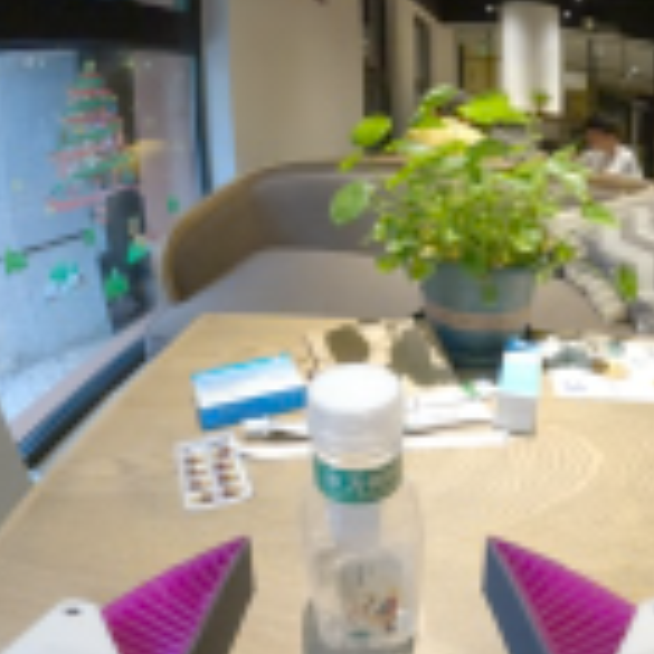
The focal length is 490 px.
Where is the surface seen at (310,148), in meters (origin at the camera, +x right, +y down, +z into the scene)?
(-0.101, -0.944, 2.462)

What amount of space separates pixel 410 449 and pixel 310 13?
8.413 ft

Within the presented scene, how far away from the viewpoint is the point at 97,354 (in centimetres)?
128.7

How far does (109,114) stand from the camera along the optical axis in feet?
3.989

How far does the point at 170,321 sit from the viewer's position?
1.189 metres

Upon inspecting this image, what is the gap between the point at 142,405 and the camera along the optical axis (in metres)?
0.496

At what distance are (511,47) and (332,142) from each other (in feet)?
9.523

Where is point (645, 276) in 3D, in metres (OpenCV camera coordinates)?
(0.817, -0.146, 1.069)

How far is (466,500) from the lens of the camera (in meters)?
0.339

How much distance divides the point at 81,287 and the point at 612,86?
6.176 m

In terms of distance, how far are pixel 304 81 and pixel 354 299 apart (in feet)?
5.327

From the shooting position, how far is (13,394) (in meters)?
0.978

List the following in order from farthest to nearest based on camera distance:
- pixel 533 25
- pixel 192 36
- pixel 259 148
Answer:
pixel 533 25
pixel 259 148
pixel 192 36

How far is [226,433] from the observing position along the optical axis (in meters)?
0.437

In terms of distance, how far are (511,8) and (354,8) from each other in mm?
2251

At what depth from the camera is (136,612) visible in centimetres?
9.9

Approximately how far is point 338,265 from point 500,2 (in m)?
4.437

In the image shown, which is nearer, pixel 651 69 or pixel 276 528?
pixel 276 528

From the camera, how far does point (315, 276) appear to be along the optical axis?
136.7 cm

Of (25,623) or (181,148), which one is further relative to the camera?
(181,148)

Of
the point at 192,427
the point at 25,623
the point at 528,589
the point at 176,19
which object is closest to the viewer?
the point at 528,589

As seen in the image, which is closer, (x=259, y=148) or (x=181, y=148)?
(x=181, y=148)

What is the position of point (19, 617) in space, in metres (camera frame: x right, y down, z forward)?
(-0.223, 0.195, 0.241)
